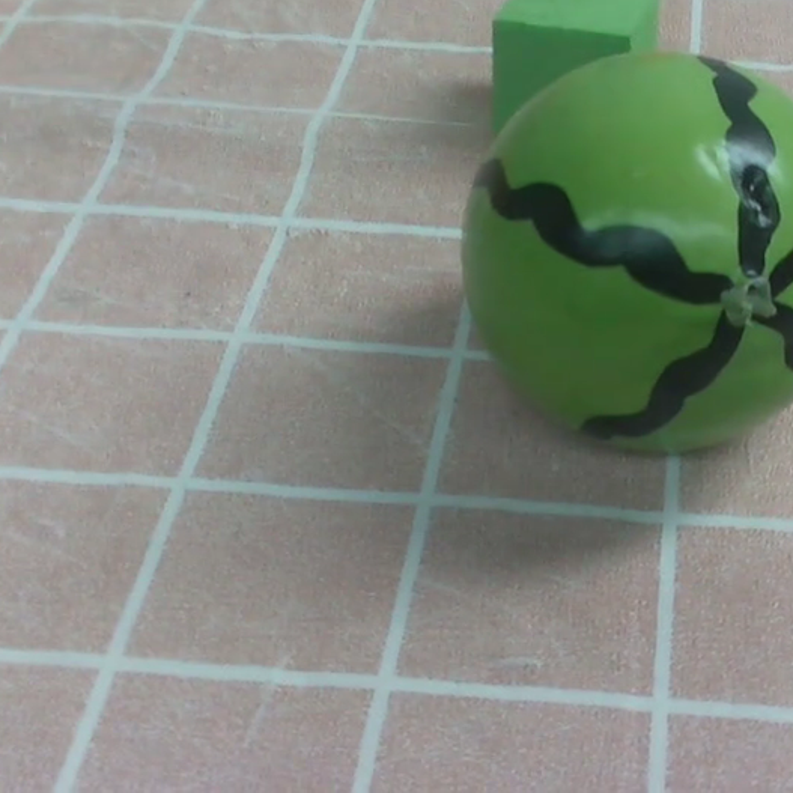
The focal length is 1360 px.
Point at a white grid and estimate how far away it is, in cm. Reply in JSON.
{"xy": [661, 704], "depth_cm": 21.0}
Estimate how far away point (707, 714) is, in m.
0.208
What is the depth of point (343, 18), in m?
0.354
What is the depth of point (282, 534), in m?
0.234
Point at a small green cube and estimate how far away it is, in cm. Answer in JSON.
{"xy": [566, 23], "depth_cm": 27.5}
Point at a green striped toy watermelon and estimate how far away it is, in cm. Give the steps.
Position in the image: (661, 218)
Edges: (571, 426), (754, 75)
Size in pixels = sqrt((754 - 571)^2 + (426 - 75)^2) = 396 px
Actual size ≈ 6.4 cm
Depth = focal length * actual size / size in pixels = 1360 * 6.4 / 396 = 22.0 cm
